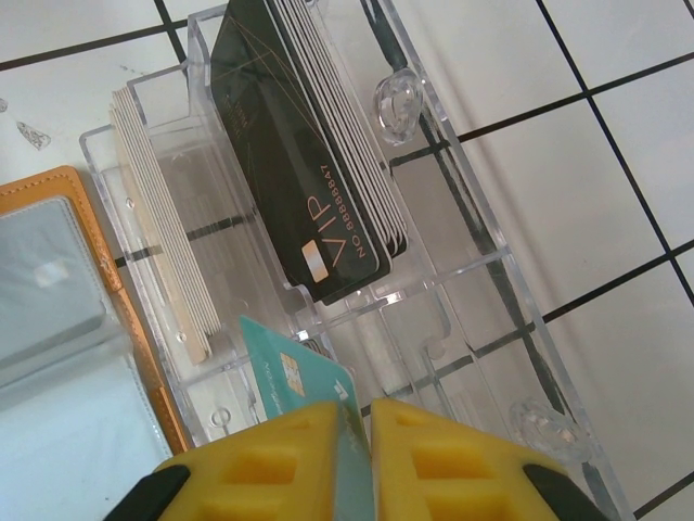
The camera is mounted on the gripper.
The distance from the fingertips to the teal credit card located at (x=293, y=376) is 1 inch.
